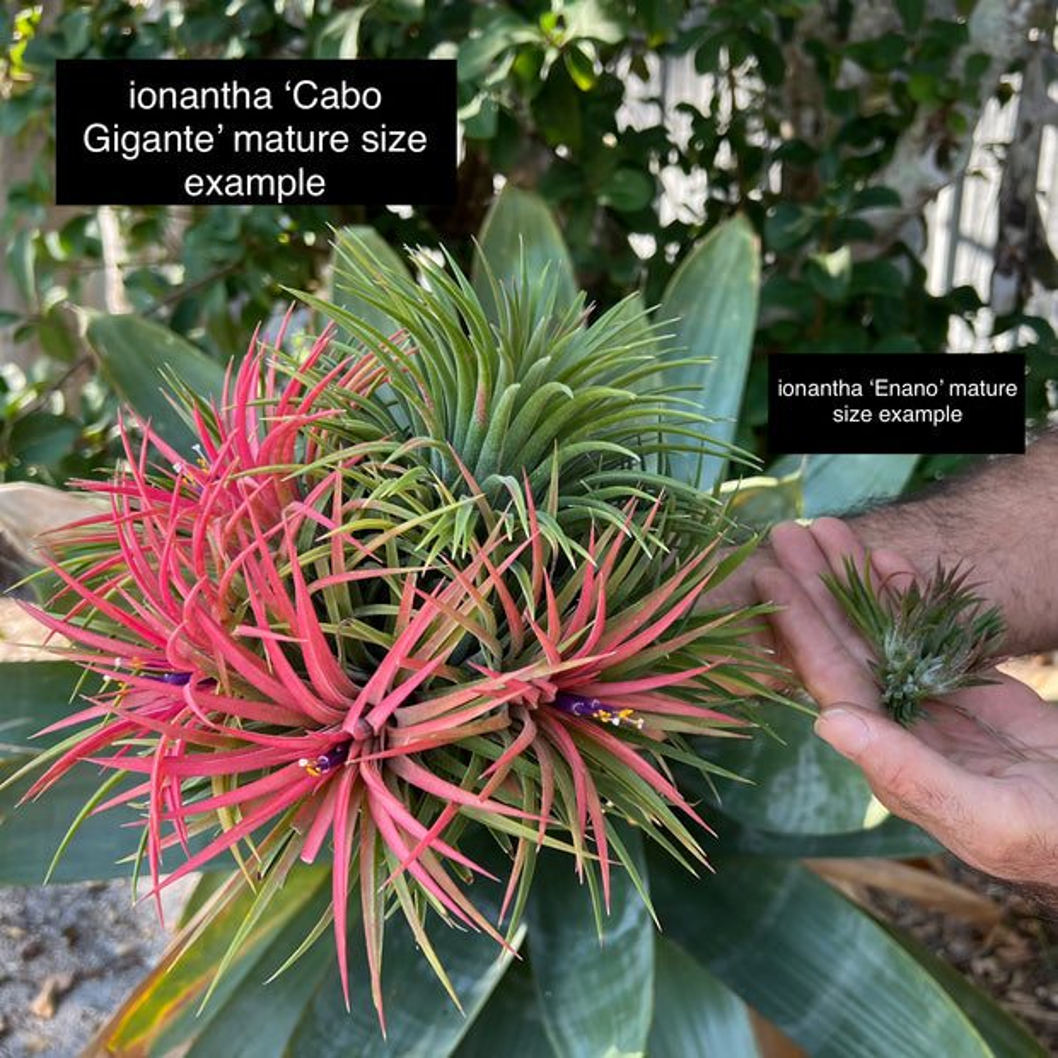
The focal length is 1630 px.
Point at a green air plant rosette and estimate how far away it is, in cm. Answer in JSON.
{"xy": [922, 635], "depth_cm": 72.7}
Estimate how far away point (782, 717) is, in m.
0.847
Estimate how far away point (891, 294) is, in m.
1.110
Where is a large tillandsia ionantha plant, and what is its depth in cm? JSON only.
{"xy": [405, 610], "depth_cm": 58.2}
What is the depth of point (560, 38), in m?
0.928
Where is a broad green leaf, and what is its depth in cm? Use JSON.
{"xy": [714, 333], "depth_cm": 91.3}
